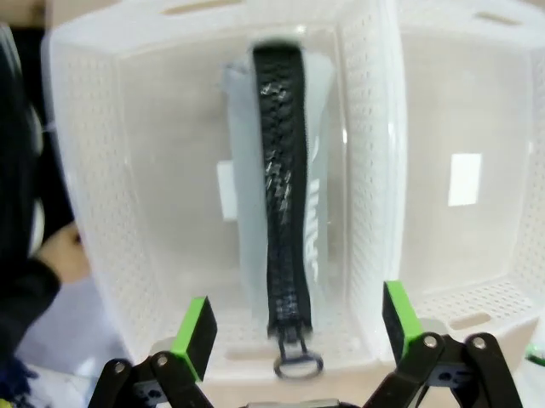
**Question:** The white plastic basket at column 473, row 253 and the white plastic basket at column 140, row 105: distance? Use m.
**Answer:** About 0.352 m

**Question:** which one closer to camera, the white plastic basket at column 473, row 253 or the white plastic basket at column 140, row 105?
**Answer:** The white plastic basket at column 140, row 105

